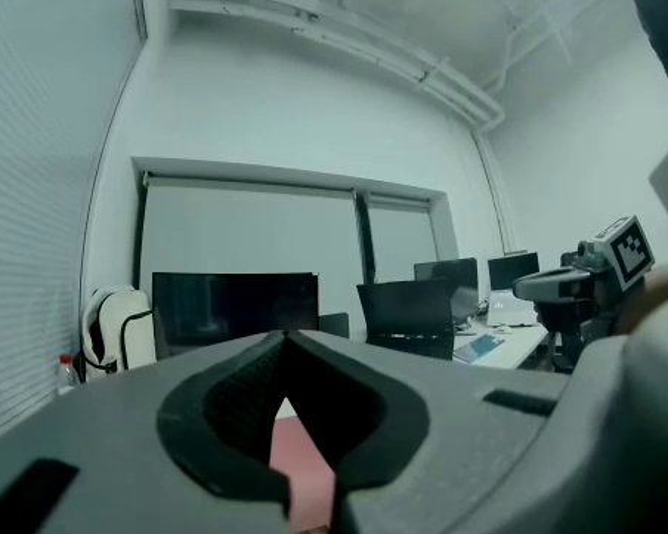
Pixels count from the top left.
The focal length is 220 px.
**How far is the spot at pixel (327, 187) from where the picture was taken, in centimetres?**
141.1 centimetres

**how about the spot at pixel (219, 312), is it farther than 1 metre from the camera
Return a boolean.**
false

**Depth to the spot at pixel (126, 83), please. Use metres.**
0.462 metres

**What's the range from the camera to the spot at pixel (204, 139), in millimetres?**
881 millimetres

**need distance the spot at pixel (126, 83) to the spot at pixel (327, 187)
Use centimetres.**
126.0 centimetres

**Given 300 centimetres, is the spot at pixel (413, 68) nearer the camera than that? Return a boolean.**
true

